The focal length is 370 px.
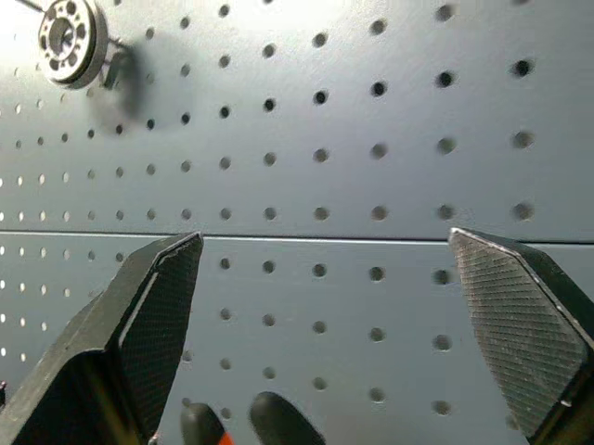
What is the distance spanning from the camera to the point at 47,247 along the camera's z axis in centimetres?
25.0

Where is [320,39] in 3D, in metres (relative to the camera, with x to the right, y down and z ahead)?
(0.013, -0.083, 0.163)

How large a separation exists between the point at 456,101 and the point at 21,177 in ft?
0.945

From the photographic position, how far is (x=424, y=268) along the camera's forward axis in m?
0.146

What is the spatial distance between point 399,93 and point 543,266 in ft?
0.325

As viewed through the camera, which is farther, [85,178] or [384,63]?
[85,178]

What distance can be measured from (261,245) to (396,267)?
0.065 meters

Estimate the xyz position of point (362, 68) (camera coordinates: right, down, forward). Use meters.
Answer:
(0.030, -0.066, 0.155)

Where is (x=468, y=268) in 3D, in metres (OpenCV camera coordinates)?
(0.046, 0.012, 0.095)

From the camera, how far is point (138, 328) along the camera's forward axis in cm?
6.4

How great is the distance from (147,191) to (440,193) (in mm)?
157

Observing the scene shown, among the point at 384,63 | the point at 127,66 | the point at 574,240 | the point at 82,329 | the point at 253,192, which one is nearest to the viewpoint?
the point at 82,329

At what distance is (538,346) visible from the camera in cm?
6.8

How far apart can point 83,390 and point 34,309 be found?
252 millimetres

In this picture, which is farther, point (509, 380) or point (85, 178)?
point (85, 178)

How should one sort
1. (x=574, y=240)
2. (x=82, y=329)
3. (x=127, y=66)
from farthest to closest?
(x=127, y=66) > (x=574, y=240) > (x=82, y=329)

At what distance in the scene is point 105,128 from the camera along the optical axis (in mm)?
223

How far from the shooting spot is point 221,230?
0.620 ft

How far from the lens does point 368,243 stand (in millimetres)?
156

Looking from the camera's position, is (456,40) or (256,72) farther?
(256,72)

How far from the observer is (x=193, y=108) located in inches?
7.61

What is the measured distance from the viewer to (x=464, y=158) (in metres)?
0.141
